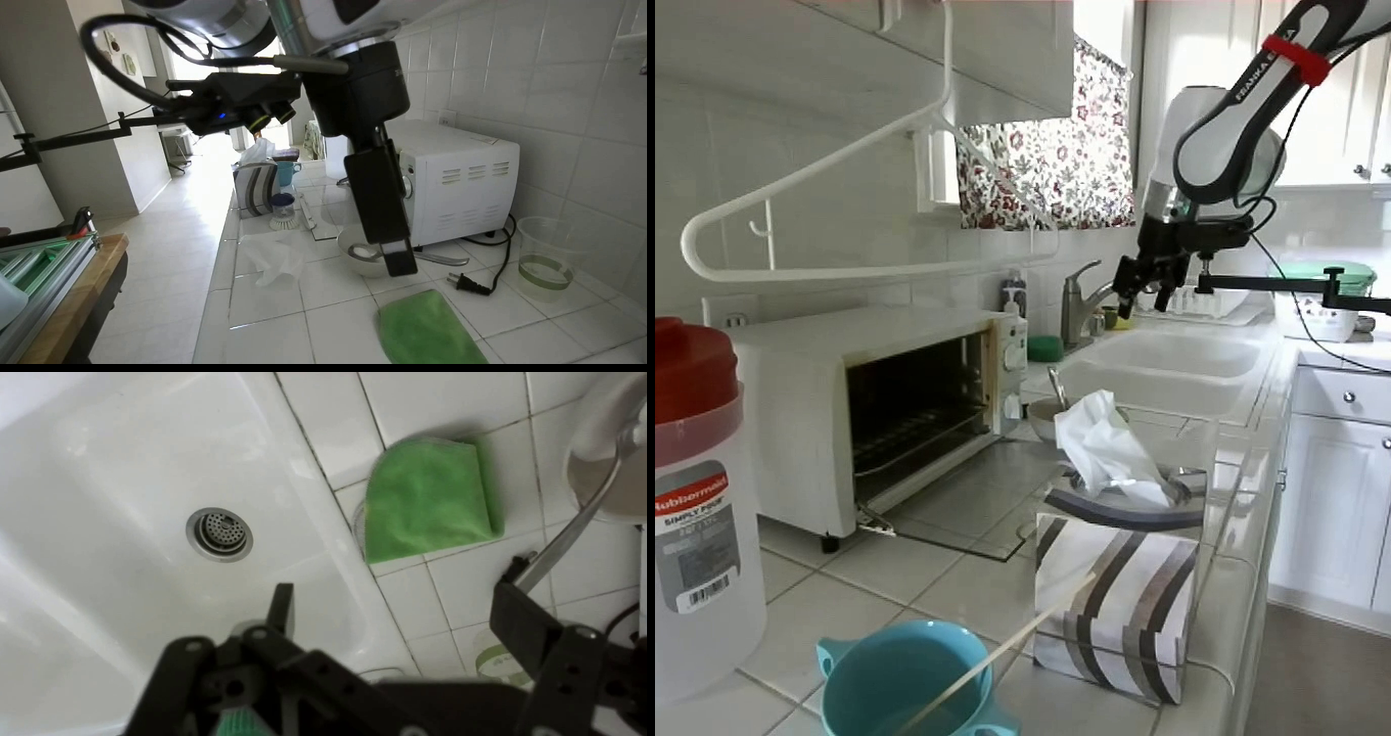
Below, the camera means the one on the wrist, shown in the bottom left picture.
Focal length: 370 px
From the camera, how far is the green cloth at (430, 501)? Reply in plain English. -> Looking through the camera, the green cloth at (430, 501) is about 31.3 centimetres away.
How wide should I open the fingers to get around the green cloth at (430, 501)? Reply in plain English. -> The green cloth at (430, 501) has a width of 11.0 centimetres.
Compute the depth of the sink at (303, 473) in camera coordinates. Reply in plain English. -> The distance from the camera to the sink at (303, 473) is 32.5 centimetres.
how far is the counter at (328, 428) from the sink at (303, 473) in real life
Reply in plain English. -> Measured in 3D, the distance from the sink at (303, 473) to the counter at (328, 428) is 4.4 centimetres.
